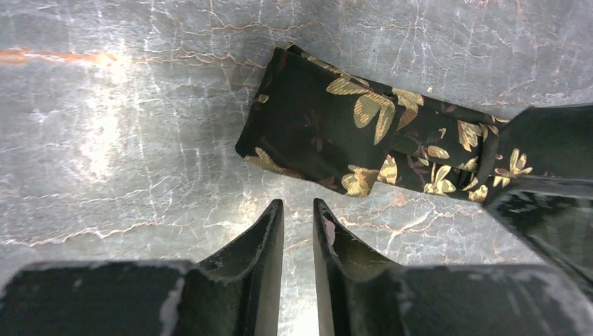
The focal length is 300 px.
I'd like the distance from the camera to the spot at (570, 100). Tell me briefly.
250mm from the camera.
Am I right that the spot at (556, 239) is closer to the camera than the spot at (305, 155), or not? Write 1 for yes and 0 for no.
1
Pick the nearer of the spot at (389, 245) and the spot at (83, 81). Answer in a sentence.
The spot at (83, 81) is nearer.
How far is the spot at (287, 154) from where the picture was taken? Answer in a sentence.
The camera is 126mm from the spot at (287, 154).
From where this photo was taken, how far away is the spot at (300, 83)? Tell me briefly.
Estimated at 121mm.
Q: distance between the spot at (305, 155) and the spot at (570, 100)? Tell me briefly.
Approximately 261mm.
